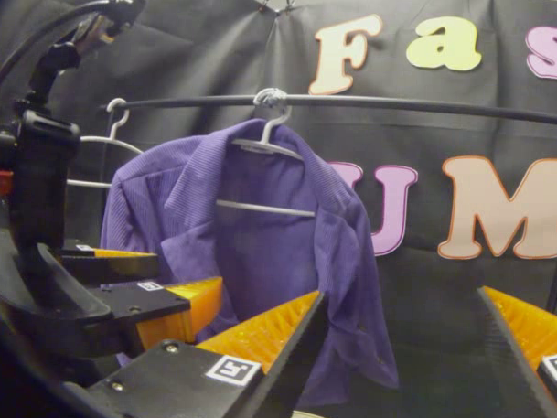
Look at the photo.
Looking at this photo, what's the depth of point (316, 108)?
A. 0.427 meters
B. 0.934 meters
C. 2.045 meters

B. 0.934 meters

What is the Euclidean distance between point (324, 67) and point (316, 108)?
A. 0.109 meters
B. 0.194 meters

B. 0.194 meters

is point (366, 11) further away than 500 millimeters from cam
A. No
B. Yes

B. Yes

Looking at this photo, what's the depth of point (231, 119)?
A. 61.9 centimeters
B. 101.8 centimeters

B. 101.8 centimeters

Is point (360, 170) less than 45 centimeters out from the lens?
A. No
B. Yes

A. No

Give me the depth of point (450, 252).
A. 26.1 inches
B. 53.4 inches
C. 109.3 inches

A. 26.1 inches

